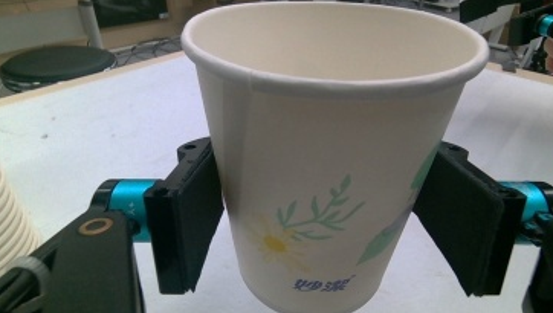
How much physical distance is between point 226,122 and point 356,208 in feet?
0.109

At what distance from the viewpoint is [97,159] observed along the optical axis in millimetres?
275

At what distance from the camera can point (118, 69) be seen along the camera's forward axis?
43.8 centimetres

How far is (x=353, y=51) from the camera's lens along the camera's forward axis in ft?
0.341

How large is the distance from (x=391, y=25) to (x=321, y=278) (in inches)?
2.91

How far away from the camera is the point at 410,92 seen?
2.19 inches

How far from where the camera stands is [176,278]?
0.079 meters

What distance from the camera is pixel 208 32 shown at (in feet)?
0.275

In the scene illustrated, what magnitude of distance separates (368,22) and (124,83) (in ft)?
1.218

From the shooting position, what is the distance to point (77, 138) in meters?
0.301

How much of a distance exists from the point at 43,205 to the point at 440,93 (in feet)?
0.849

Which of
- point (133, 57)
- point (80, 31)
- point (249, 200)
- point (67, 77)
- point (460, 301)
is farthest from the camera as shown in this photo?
point (133, 57)

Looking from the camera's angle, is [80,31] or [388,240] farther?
[80,31]

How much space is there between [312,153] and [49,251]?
0.052m

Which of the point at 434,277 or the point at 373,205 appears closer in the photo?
the point at 373,205

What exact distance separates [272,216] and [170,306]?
0.126 metres

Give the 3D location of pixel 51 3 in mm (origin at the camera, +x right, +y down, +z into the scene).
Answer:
(-1136, -772, 1707)

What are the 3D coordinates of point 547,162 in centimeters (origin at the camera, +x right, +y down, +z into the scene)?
(24.9, 0.6, 29.2)

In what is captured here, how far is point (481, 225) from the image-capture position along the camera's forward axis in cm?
7.1

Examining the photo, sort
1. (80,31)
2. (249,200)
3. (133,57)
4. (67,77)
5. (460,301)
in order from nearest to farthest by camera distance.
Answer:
(249,200) → (460,301) → (67,77) → (80,31) → (133,57)

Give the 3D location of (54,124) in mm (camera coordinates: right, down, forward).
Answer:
(-210, -30, 320)

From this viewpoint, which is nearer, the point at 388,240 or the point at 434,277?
the point at 388,240

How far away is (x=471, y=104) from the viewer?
38.9cm
